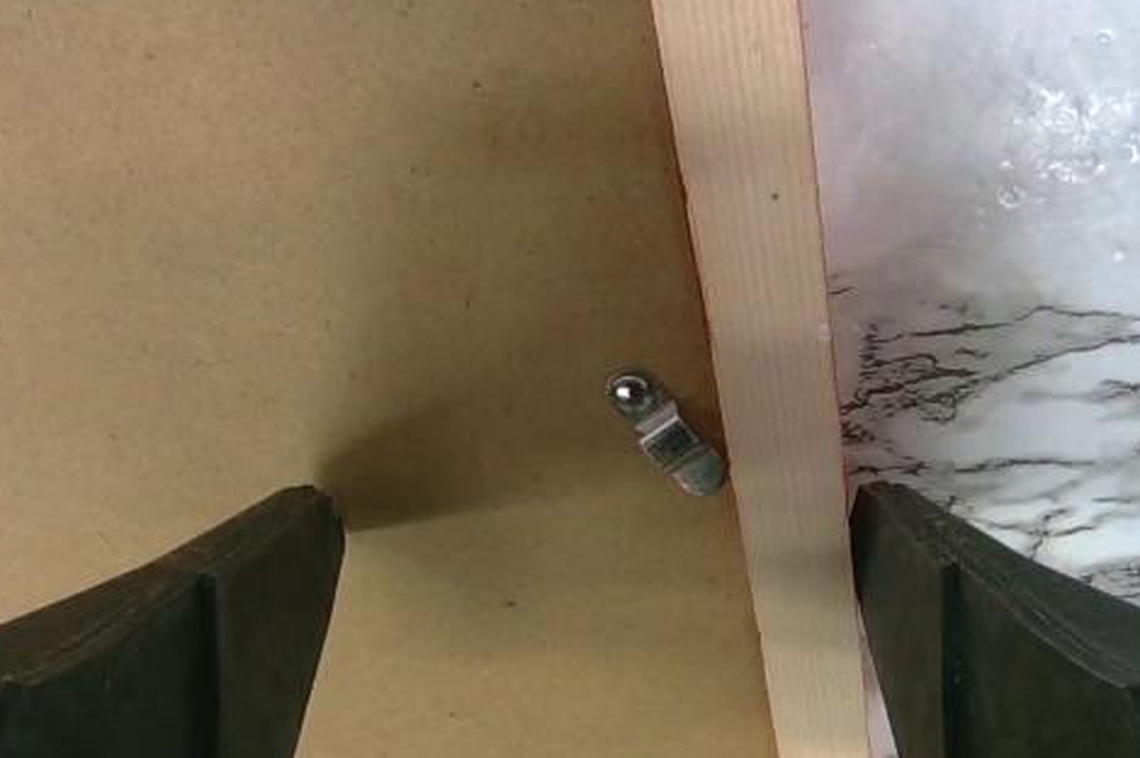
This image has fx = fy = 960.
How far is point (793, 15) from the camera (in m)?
0.112
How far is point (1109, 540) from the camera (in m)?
0.155
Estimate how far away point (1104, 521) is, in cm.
15.4
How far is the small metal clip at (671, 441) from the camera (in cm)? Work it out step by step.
Physical size ≈ 2.4 cm
Opposite edges: (618, 375), (713, 493)
Apparent size = sqrt((713 - 618)^2 + (493 - 375)^2) = 151 px
Distance = focal length * physical size / apparent size = 960 * 2.4 / 151 = 15.3 cm
